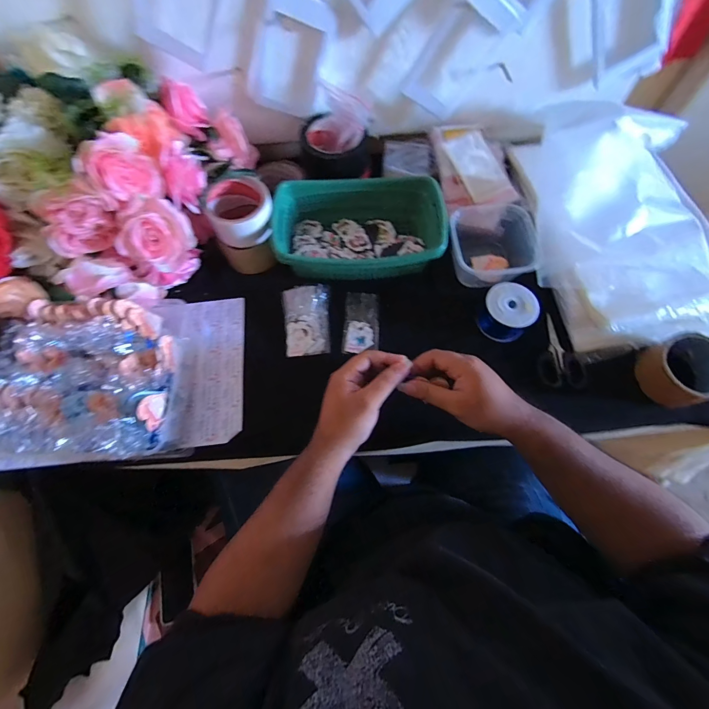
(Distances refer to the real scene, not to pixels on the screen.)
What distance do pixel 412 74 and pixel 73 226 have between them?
49.8 centimetres

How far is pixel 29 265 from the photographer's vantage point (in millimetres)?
448

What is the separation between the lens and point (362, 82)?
0.51 m

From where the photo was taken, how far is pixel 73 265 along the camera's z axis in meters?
0.44

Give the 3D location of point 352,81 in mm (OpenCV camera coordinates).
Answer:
(-3, -398, 507)

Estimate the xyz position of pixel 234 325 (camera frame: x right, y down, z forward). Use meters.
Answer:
(-0.178, -0.043, 0.515)

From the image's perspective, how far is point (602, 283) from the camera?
18.74 inches

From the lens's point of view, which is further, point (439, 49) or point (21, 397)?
point (439, 49)

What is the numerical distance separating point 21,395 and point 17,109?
34.2 centimetres

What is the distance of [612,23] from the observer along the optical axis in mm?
474

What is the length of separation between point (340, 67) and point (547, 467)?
1.926ft

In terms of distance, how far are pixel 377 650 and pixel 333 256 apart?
46.2 cm

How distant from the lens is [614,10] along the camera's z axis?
18.16 inches

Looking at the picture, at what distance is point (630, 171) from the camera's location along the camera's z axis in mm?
474

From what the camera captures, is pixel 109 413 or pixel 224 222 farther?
pixel 224 222

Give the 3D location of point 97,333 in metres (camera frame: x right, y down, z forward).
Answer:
(-0.313, -0.026, 0.424)

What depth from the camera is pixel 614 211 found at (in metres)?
0.47

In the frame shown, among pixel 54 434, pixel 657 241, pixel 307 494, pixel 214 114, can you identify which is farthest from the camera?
pixel 214 114

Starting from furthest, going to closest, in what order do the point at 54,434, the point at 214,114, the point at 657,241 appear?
1. the point at 214,114
2. the point at 657,241
3. the point at 54,434

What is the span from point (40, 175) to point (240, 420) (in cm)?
35.4

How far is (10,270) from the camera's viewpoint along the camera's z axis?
0.44m

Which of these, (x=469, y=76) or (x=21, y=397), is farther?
(x=469, y=76)

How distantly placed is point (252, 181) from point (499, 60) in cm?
39.7
